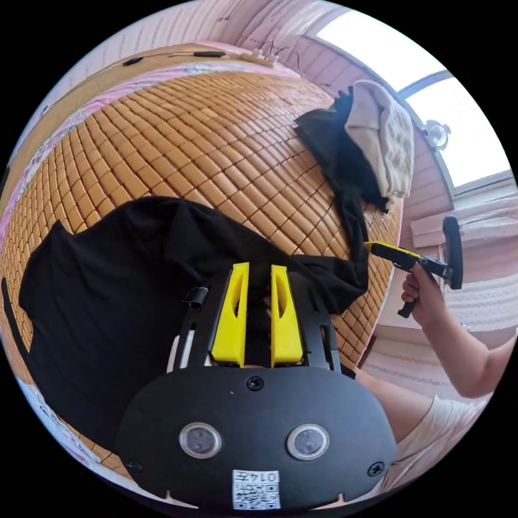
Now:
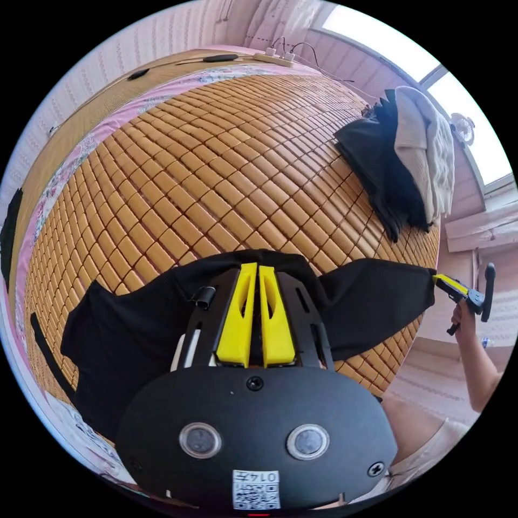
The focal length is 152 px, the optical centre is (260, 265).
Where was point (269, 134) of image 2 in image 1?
[235, 115]
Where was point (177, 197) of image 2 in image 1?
[148, 152]
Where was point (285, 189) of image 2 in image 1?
[241, 152]
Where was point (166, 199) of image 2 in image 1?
[138, 154]
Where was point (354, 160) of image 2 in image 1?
[310, 140]
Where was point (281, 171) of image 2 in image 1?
[240, 141]
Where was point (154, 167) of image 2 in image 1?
[133, 132]
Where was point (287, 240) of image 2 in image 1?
[238, 189]
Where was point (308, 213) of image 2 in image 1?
[260, 172]
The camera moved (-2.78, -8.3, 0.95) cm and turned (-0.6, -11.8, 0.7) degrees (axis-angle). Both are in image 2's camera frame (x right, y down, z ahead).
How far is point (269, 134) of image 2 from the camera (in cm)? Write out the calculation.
Match in image 1: (235, 115)
Lens distortion: too large to triangulate
Depth ≈ 22.7 cm
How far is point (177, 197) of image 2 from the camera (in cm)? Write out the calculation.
Match in image 1: (148, 152)
Lens distortion: too large to triangulate
Depth ≈ 18.2 cm
